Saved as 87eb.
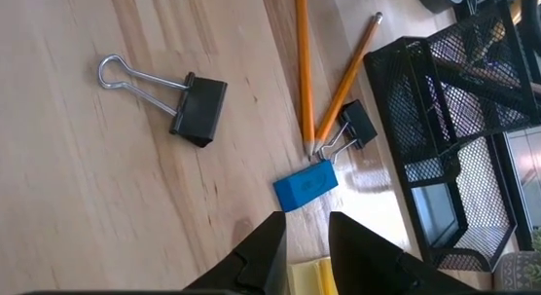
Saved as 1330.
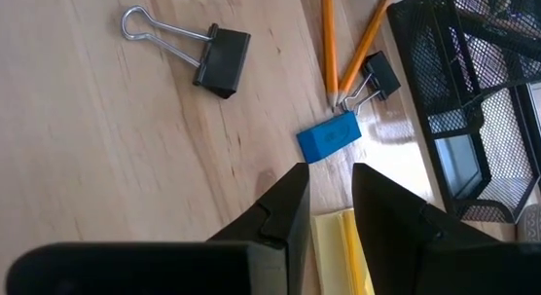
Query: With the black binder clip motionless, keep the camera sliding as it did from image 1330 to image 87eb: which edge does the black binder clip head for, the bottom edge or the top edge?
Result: the bottom edge
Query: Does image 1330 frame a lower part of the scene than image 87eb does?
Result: yes
